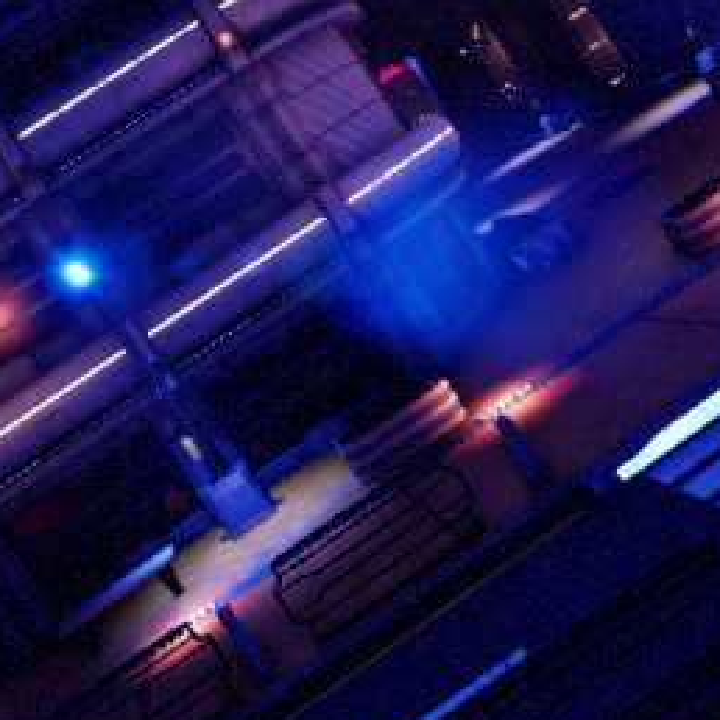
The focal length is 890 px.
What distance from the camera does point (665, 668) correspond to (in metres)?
8.66

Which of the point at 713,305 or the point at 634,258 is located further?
the point at 634,258

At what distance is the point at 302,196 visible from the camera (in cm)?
1853

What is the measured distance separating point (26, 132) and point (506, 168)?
32352 millimetres

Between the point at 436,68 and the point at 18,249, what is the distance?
143 feet

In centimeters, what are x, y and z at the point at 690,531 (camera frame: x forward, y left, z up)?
(1026, -332, -170)

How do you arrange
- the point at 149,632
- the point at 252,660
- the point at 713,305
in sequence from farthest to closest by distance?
the point at 149,632 → the point at 713,305 → the point at 252,660

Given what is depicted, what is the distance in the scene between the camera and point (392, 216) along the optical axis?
18913 mm

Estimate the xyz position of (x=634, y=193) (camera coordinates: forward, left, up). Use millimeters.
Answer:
(24548, -6978, 4509)

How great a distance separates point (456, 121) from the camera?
58.2 metres

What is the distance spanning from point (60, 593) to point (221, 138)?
10.3 metres

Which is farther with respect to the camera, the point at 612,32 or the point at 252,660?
the point at 612,32

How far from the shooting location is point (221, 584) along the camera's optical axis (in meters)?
15.9

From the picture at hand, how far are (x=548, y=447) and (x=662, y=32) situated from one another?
2838 cm

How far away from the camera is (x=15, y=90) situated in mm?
17524

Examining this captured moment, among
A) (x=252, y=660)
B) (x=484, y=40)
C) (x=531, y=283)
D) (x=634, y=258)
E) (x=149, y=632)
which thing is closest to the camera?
(x=252, y=660)

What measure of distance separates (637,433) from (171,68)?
10974 mm

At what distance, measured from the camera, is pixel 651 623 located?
9.28 meters

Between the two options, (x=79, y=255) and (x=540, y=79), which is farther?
(x=540, y=79)

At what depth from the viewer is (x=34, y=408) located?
1710 centimetres

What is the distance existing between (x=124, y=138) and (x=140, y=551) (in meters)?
8.59

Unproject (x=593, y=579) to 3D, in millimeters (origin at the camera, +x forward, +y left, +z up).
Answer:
(10446, -2381, -2267)

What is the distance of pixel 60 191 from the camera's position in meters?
17.5
